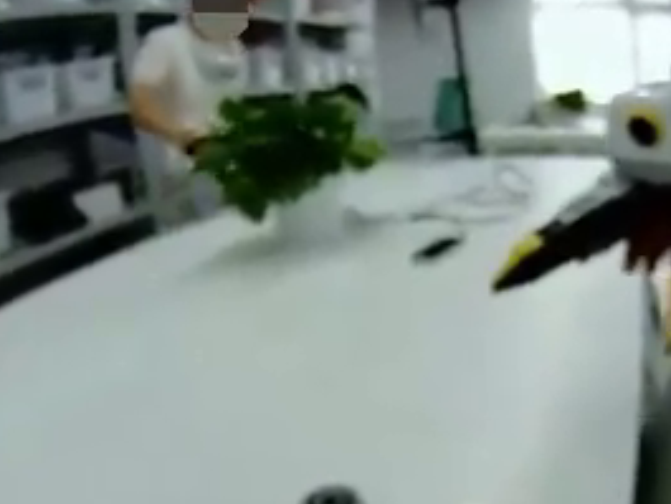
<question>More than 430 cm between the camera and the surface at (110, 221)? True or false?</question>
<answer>False.</answer>
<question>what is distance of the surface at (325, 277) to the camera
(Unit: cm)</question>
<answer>83.0 cm.</answer>
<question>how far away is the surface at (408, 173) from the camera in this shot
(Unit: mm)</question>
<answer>1793 mm.</answer>
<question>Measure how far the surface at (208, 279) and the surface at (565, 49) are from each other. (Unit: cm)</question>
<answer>459.0 cm.</answer>
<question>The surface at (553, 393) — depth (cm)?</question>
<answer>41.6 cm.</answer>
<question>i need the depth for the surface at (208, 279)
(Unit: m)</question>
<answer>0.922 m.</answer>
